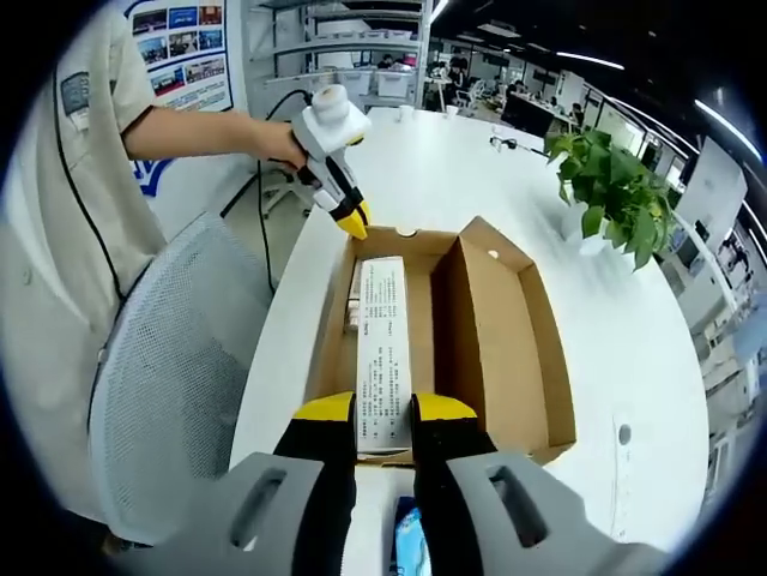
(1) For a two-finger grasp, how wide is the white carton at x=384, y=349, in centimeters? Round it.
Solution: 3 centimeters
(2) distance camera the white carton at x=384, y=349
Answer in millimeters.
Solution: 124 millimeters
